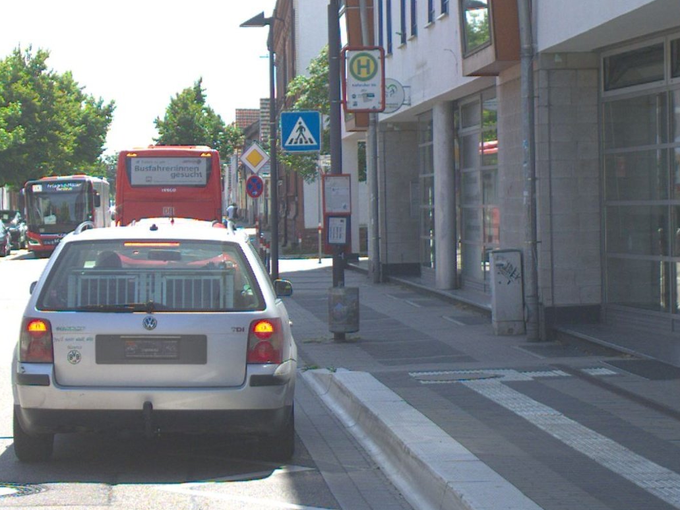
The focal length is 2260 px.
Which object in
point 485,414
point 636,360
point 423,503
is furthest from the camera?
point 636,360

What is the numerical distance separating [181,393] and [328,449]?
2.27 m

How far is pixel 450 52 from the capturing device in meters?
35.9

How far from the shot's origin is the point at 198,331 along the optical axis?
12.8 m

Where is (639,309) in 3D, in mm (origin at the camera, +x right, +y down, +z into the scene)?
(3248, 587, 24765)

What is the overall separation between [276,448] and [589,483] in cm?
256

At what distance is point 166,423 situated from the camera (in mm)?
12747

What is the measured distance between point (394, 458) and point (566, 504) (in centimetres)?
375

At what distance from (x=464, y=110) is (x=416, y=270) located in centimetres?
914

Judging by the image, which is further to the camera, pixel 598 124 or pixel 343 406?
pixel 598 124

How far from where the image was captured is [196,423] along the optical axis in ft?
42.0

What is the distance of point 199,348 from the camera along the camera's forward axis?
12.9 m

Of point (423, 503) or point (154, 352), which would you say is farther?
point (154, 352)

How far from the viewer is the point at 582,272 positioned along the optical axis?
25.1m

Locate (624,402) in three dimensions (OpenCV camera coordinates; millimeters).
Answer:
(2007, 1037, 16103)

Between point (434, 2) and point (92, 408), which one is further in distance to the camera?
point (434, 2)

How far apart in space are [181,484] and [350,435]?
3232 mm

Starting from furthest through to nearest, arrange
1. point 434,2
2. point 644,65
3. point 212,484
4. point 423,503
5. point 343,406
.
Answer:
point 434,2 > point 644,65 > point 343,406 > point 212,484 > point 423,503

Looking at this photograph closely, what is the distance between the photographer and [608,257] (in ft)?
82.3

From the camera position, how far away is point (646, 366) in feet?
62.9

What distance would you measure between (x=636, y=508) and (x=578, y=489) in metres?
0.69

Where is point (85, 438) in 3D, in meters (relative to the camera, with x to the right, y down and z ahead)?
(-1.56, 1.12, 13.82)

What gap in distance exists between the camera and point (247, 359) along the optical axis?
12.9 m
